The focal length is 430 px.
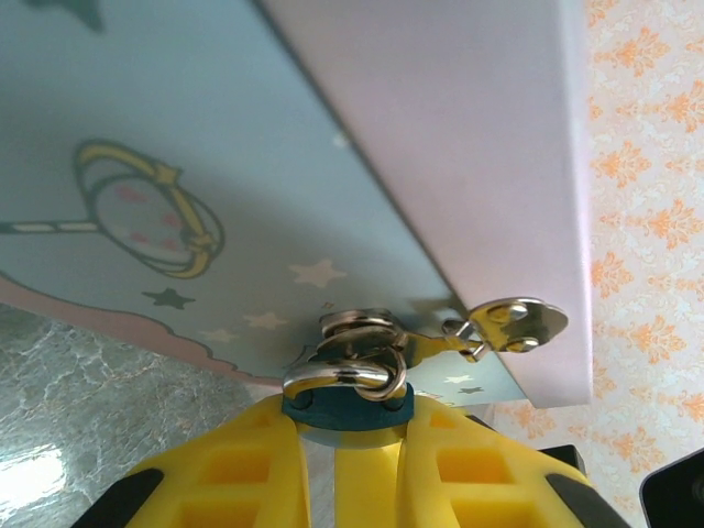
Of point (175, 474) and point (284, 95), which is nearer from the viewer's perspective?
point (284, 95)

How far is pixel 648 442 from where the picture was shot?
529 millimetres

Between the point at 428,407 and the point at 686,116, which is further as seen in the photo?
the point at 686,116

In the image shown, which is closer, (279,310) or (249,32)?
(249,32)

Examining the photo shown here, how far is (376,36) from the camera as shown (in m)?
0.035

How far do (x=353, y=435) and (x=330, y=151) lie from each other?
0.173 ft

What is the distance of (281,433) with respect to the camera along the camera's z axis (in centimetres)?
7.5

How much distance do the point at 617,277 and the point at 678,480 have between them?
0.486m

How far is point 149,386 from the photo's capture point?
0.137 meters

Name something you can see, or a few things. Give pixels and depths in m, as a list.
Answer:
- pale blue cartoon tin [219, 132]: 0.044 m
- small teal padlock [347, 405]: 0.078 m

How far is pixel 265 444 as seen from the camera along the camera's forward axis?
7.2 cm

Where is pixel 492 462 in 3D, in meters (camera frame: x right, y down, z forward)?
(0.024, 0.032, 0.069)

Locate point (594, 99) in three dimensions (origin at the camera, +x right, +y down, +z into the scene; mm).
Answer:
(330, -220, 570)

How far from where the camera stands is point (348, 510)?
11.3 centimetres

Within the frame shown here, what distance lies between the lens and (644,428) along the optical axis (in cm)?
53.1

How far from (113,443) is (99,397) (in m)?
0.017

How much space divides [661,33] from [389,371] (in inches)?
26.45

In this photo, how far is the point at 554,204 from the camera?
0.050 m
